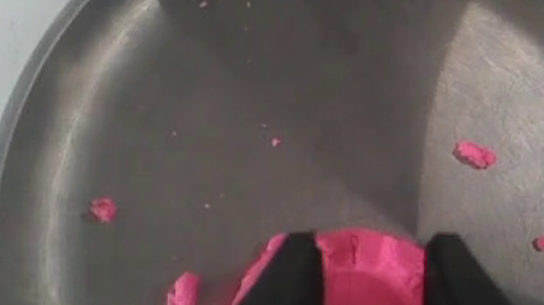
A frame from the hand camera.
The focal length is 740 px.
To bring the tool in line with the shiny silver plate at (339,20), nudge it left.
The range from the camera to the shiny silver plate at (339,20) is two hundred sixty-nine millimetres.
